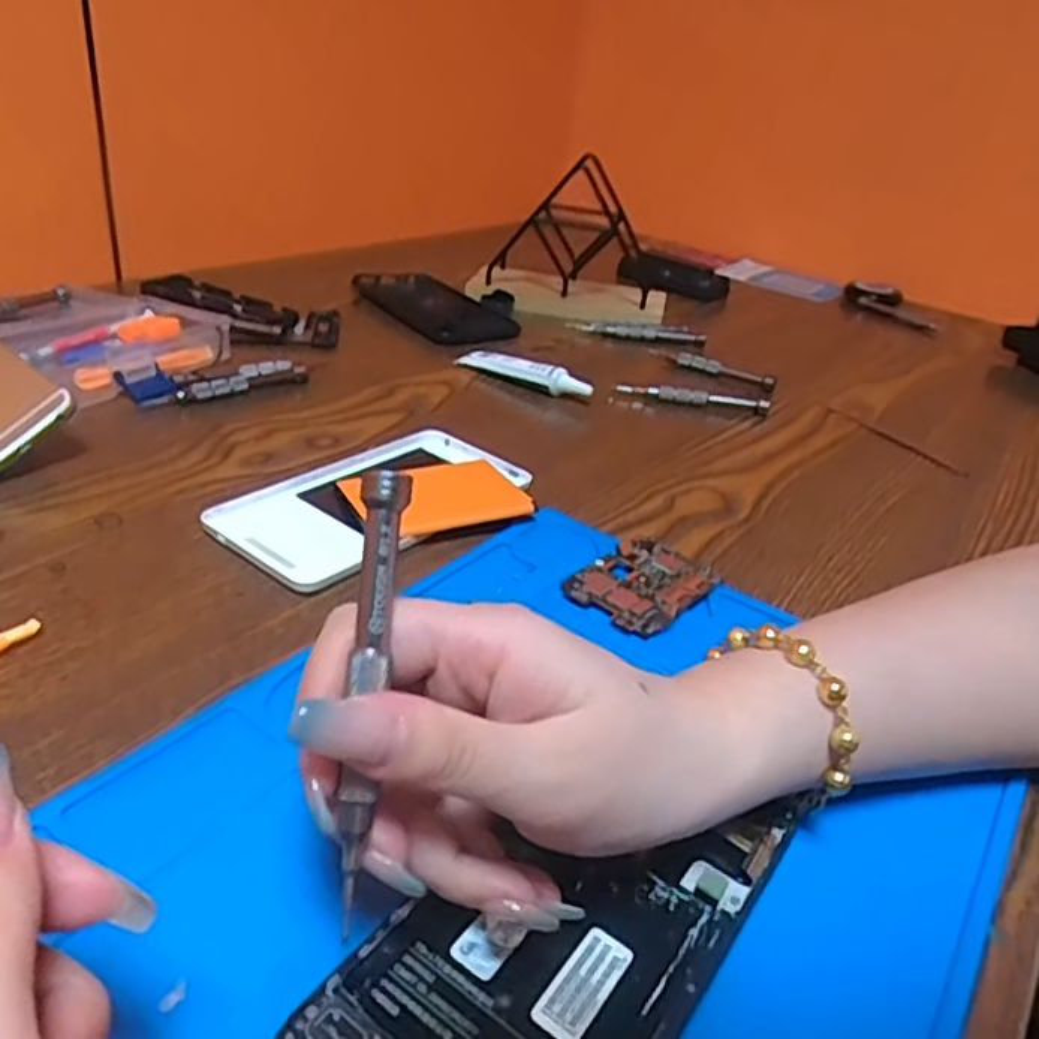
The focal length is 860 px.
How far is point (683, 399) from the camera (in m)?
0.592
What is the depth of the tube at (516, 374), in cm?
58.6
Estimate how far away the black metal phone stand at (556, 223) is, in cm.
76.0
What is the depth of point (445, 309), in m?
0.720
